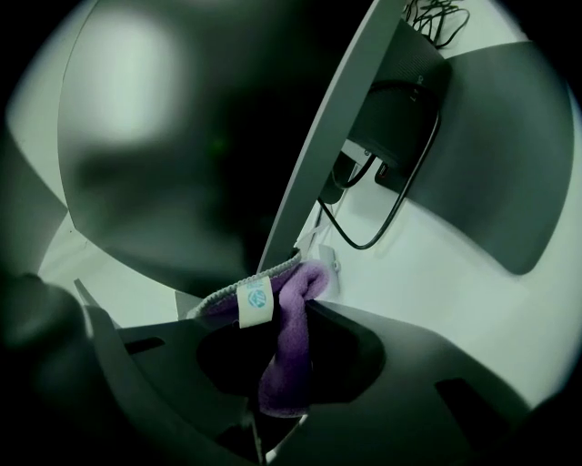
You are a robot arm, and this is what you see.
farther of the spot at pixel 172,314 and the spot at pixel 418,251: The spot at pixel 172,314
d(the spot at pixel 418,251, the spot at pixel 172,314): 1.803 m
